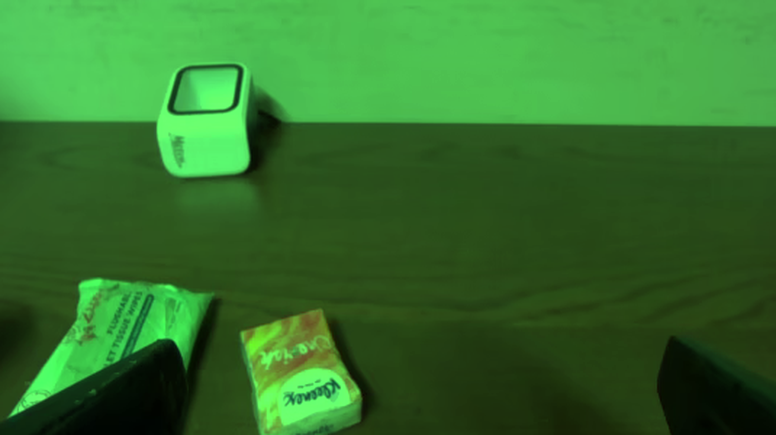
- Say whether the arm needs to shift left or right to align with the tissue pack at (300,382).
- left
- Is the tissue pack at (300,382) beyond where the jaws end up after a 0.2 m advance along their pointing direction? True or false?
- false
